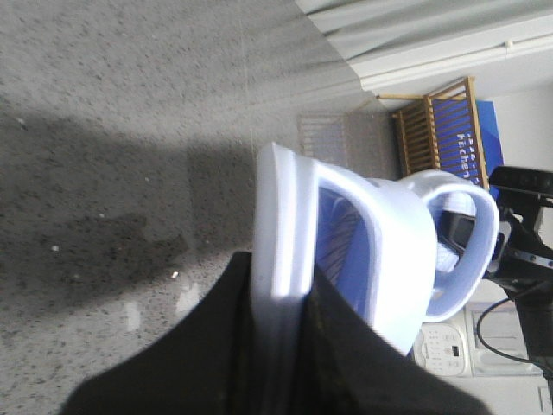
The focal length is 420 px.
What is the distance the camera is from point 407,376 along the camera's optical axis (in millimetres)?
63

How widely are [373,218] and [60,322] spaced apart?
0.631 feet

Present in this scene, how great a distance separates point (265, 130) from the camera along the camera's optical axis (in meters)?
0.546

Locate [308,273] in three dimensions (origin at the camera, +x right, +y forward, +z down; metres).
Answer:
(0.007, 0.100, 0.020)

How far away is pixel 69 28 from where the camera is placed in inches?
10.78

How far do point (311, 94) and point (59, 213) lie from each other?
1.877 feet

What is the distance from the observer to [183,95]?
38.3 centimetres

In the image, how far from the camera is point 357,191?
0.447ft

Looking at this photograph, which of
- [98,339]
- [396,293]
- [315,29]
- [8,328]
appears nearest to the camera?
[396,293]

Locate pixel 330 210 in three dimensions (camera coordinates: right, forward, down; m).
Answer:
(0.021, 0.166, 0.009)

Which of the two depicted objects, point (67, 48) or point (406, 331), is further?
point (67, 48)

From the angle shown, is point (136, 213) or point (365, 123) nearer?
point (136, 213)

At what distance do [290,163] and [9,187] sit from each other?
179mm

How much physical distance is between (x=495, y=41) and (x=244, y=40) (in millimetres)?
825

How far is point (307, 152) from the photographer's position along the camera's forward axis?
69.0 cm

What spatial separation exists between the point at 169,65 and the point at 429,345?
1.262 meters

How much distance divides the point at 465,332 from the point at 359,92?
762 mm

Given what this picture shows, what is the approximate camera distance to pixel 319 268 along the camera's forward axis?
0.367ft

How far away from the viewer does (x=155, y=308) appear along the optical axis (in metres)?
0.309

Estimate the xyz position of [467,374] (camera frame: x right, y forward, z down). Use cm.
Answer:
(56.1, 125.8, 54.9)

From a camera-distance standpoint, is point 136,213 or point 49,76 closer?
point 49,76

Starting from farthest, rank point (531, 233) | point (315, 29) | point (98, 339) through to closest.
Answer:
point (315, 29) → point (531, 233) → point (98, 339)

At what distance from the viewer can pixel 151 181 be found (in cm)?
32.6
